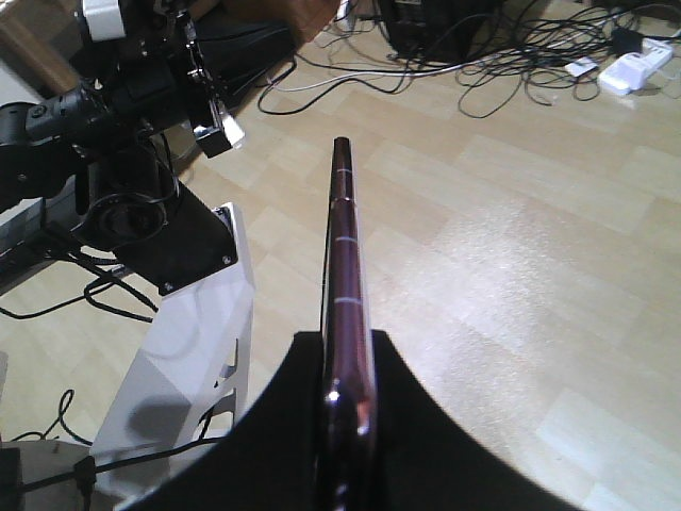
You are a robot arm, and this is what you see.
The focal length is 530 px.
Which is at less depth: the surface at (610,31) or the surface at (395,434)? The surface at (395,434)
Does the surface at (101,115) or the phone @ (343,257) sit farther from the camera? The surface at (101,115)
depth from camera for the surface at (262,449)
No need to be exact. 7 cm
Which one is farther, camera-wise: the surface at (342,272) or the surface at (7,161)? The surface at (7,161)
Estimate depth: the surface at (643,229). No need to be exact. 123 cm
